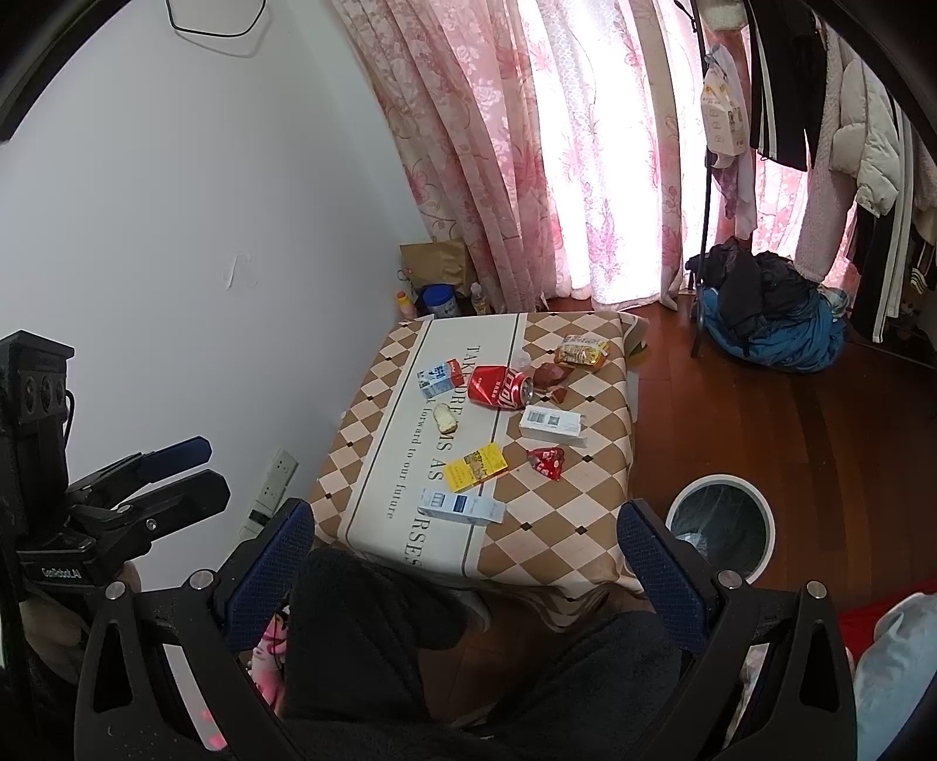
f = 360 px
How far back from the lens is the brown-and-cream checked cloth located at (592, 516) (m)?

0.484 m.

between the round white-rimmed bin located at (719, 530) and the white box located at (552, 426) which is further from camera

The round white-rimmed bin.

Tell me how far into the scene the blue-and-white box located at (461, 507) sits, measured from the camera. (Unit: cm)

52.3 cm.

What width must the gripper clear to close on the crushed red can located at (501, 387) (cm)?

7.9 cm.

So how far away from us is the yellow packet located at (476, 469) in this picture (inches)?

22.9 in.

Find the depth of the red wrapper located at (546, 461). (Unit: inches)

21.2 in.

